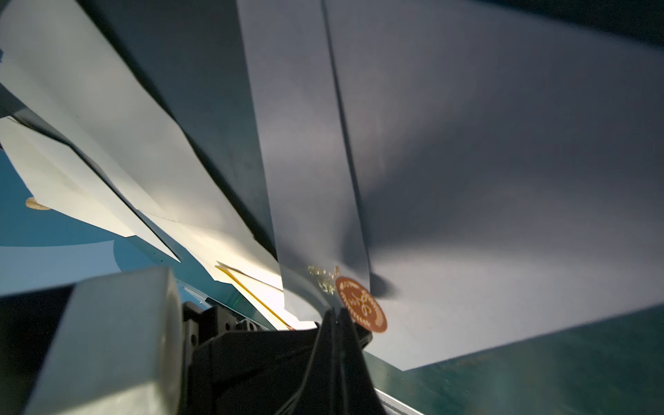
How much distance lies between the surface at (601, 296) and the surface at (226, 232), point to point? No need to be exact.
Just about 18 centimetres.

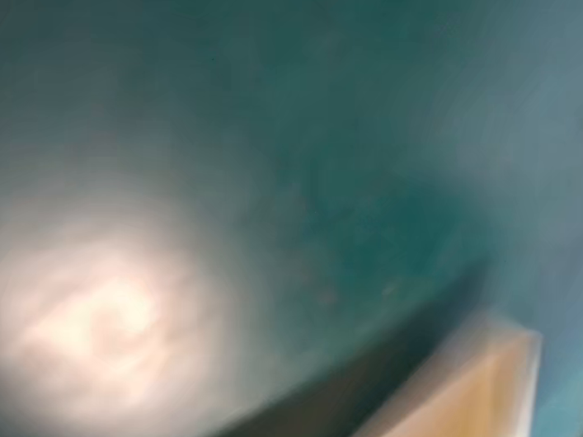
How much distance lies between the surface at (397, 27) and the surface at (505, 44), point to point? No need to be exact.
Just about 2 centimetres.

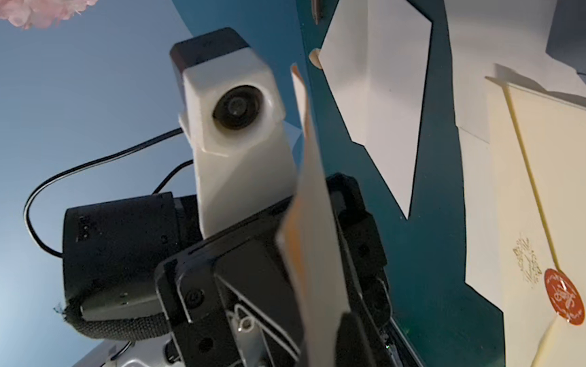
How much distance lies between the surface at (32, 57) and the surface at (522, 222), point to point? No need to be exact.
Just about 71 centimetres.

